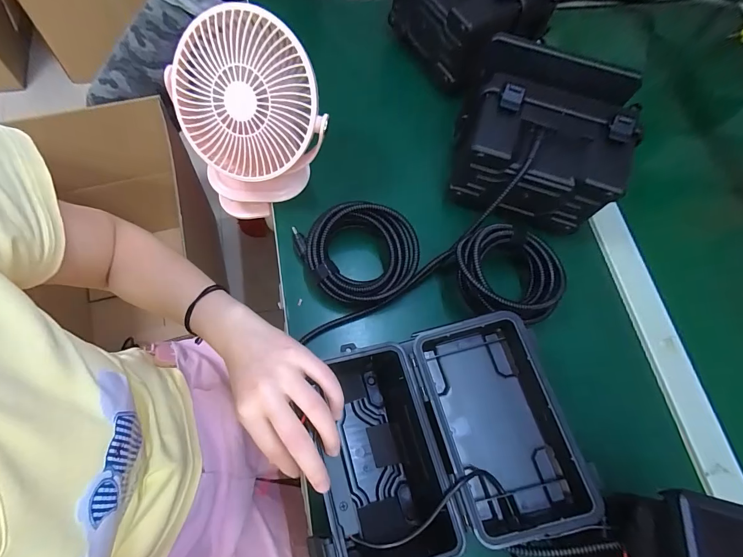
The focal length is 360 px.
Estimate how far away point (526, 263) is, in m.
0.371
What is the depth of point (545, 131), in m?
0.361
